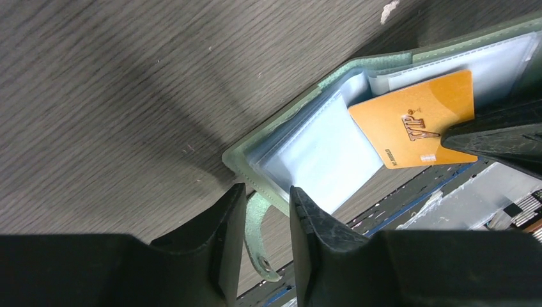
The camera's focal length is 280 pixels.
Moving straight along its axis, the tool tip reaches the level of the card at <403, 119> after one inch.
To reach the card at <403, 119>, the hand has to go right.
